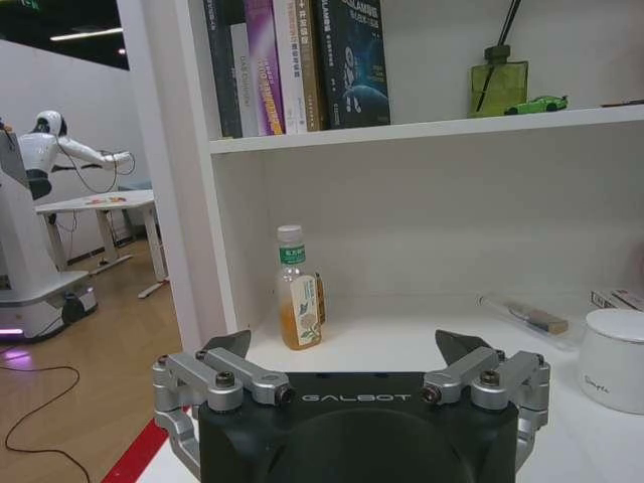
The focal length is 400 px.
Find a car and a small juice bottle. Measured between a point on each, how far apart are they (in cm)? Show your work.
Car: at (544, 103), depth ≈ 52.1 cm
Small juice bottle: at (296, 284), depth ≈ 60.8 cm
Gap across the image ≈ 41.8 cm
Depth gap = 60.8 - 52.1 = 8.7 cm
Distance = sqrt(gap across the image^2 + depth gap^2) = sqrt(41.8^2 + 8.7^2) = 42.7 cm
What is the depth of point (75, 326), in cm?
259.6
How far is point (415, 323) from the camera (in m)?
0.70
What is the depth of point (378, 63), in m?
0.67
